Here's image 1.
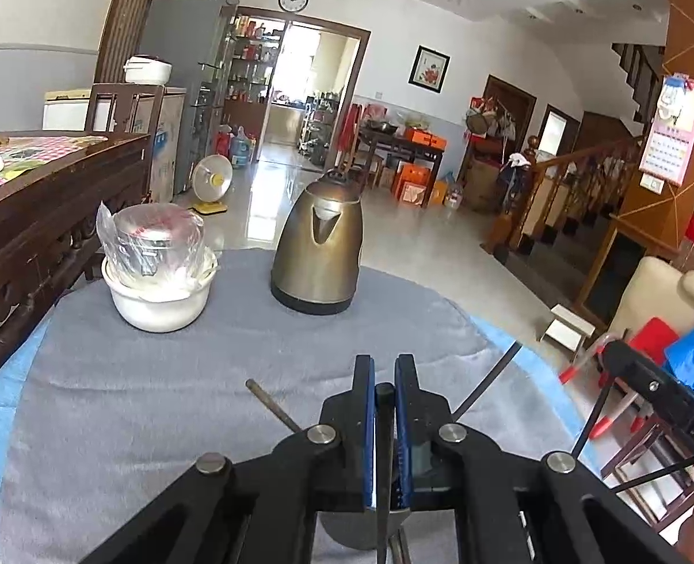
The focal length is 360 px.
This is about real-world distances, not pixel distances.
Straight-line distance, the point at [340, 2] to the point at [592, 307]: four hundred twenty-six centimetres.
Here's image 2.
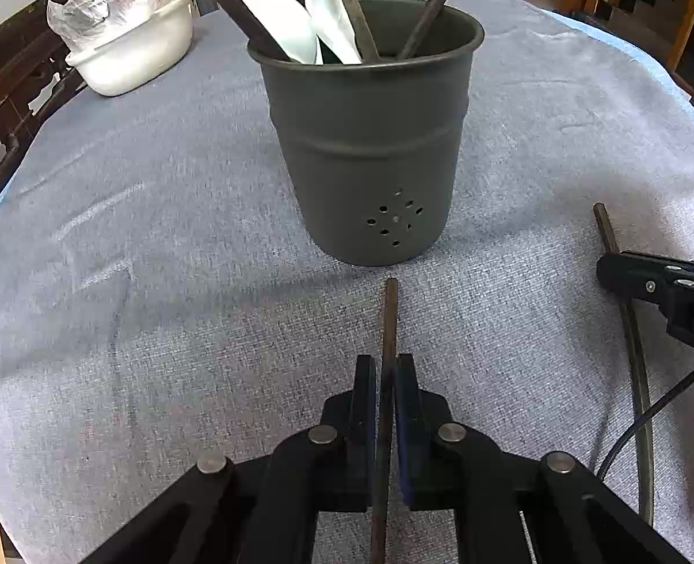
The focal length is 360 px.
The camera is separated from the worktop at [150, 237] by nineteen centimetres.
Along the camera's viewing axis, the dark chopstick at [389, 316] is fifteen centimetres out.
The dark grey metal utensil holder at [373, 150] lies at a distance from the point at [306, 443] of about nine centimetres.
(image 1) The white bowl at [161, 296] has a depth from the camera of forty-one centimetres.
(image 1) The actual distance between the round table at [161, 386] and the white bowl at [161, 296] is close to eleven centimetres.
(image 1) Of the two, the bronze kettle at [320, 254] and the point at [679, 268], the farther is the point at [679, 268].
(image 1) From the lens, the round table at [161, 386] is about thirty-seven centimetres away.
